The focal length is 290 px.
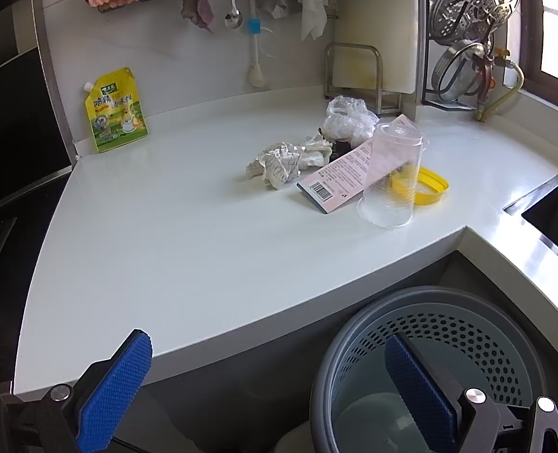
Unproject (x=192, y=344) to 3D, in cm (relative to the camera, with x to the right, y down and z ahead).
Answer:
(-6.2, 8.4, 18.9)

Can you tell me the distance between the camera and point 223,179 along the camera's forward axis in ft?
1.27

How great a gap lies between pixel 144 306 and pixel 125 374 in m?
0.15

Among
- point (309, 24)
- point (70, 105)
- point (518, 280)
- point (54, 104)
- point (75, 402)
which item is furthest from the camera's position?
point (309, 24)

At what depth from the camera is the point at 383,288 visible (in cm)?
26.7

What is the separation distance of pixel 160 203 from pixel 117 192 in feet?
0.34

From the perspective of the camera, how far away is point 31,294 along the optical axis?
0.23 metres

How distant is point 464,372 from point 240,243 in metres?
0.35

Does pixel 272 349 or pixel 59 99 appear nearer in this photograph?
pixel 272 349

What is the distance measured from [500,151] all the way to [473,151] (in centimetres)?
11.1

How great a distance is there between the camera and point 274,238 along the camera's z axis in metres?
0.28

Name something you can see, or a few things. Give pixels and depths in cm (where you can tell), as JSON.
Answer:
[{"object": "crinkled plastic wrapper", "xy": [345, 117], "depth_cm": 38.7}, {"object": "pink receipt", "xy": [345, 172], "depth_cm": 33.4}, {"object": "yellow lid", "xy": [428, 181], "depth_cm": 35.3}, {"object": "clear plastic cup", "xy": [392, 176]}, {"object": "white counter", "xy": [174, 243], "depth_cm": 28.2}]

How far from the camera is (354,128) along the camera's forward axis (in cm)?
37.5

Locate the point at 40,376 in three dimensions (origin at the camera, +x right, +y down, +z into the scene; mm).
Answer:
(-195, 118, 153)

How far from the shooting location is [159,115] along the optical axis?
607 millimetres

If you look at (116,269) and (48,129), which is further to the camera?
(48,129)

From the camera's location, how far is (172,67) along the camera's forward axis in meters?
0.57

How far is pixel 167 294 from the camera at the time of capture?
227 mm
